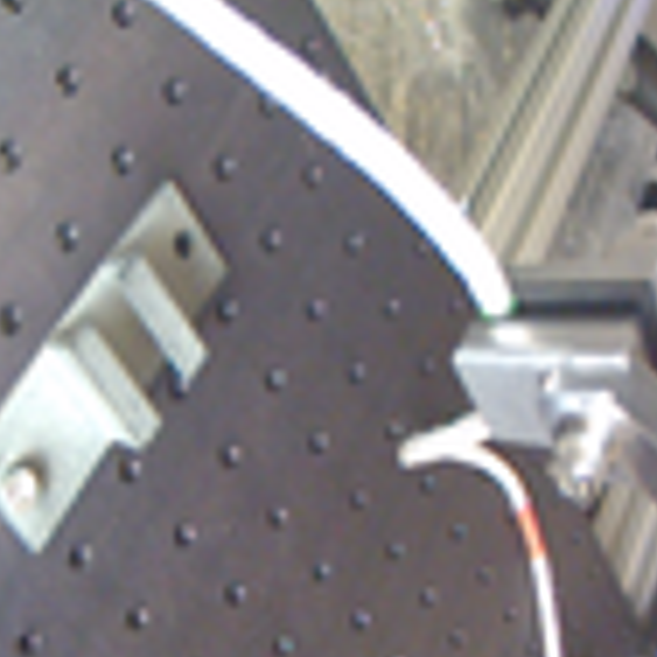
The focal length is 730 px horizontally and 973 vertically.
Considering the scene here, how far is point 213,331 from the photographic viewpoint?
0.772 ft

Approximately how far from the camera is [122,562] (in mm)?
215

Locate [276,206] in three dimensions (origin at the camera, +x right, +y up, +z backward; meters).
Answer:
(-0.018, 0.031, -0.249)

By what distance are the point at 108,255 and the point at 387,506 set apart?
130 millimetres

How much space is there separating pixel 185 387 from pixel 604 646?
0.275m

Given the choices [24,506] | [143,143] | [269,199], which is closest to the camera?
[24,506]

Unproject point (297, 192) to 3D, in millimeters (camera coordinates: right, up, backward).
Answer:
(-11, 36, -255)

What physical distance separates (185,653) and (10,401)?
0.084 metres

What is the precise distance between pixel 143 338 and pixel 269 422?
0.053m

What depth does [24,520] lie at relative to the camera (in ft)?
0.639

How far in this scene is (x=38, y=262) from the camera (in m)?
0.201

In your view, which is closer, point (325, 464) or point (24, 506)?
point (24, 506)

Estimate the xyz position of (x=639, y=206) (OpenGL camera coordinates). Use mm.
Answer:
(291, 87, -643)

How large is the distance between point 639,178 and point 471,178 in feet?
1.151

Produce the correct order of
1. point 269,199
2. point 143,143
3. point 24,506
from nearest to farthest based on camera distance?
point 24,506
point 143,143
point 269,199

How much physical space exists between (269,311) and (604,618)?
248mm

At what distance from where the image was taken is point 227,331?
0.238 m

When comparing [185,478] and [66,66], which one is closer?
[66,66]

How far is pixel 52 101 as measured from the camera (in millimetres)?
203

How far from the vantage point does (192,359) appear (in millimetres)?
200

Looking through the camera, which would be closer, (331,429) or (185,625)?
(185,625)

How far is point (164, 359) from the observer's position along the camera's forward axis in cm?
22.6

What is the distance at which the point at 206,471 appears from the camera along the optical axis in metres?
0.233
